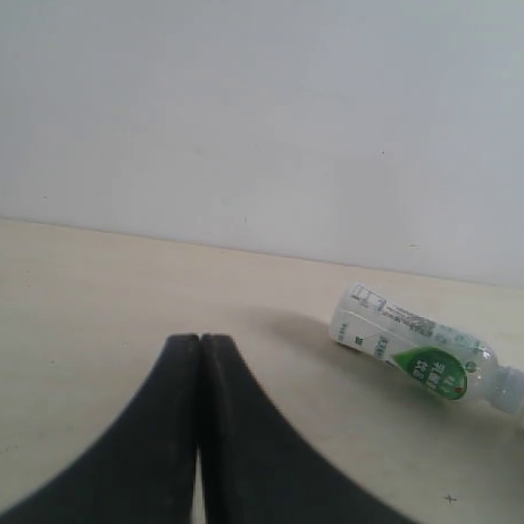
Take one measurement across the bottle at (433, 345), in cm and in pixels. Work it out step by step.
Actual size ≈ 5.7 cm
Edge pixels: (418, 380), (443, 325)
Size in pixels = √((443 − 418)² + (380 − 325)²) = 60 px
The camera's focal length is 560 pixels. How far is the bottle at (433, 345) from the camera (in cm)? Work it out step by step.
Depth = focal length × actual size / size in pixels = 560 × 5.7 / 60 = 53.2 cm
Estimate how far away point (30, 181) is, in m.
0.658
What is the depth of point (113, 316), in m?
0.532
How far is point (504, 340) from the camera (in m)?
0.675
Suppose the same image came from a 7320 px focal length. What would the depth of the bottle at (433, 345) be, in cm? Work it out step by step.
Depth = focal length × actual size / size in pixels = 7320 × 5.7 / 60 = 695.4 cm
